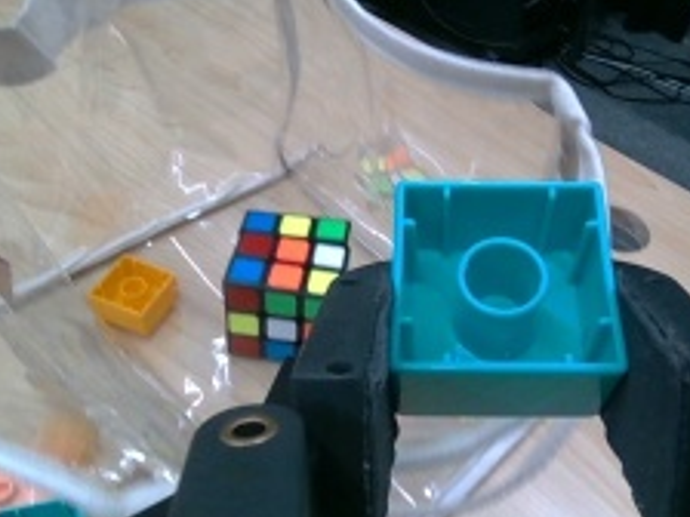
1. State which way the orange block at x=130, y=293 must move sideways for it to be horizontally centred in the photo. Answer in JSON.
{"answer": "right"}
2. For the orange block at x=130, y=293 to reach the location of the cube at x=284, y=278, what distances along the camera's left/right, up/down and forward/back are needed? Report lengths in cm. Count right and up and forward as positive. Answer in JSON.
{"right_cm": 8.8, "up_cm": 0.8, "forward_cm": -3.0}
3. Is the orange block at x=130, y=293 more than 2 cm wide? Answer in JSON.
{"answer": true}
